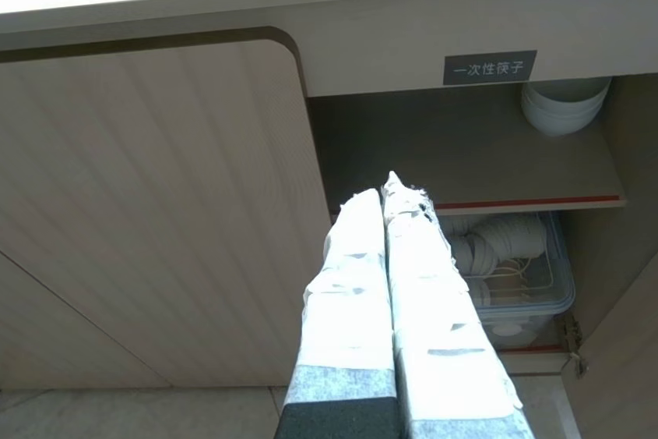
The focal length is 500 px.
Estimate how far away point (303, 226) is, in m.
0.54
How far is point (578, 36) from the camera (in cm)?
34.6
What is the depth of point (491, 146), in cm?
77.1
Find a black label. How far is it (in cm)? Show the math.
Position in the image: (500, 66)
Edge pixels: (444, 70), (532, 65)
Span in the image = sqrt((532 - 444)^2 + (70 - 65)^2) = 88 px
Real span: about 6.7 cm
Depth = focal length * real span / span in the image = 500 * 6.7 / 88 = 38.1 cm
